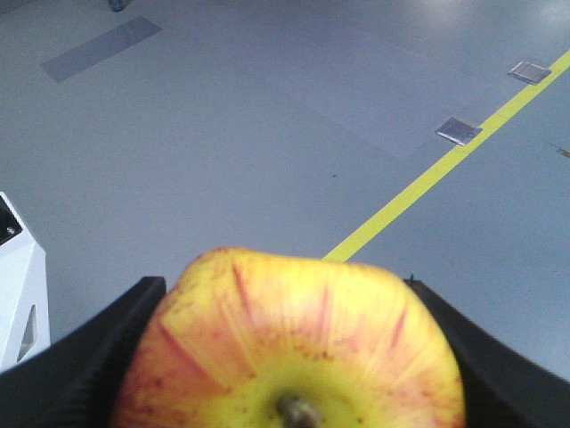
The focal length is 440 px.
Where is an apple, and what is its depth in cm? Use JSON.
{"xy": [262, 341], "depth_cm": 8.4}
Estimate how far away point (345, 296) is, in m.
0.091
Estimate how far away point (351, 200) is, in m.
1.438
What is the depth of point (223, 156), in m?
1.652
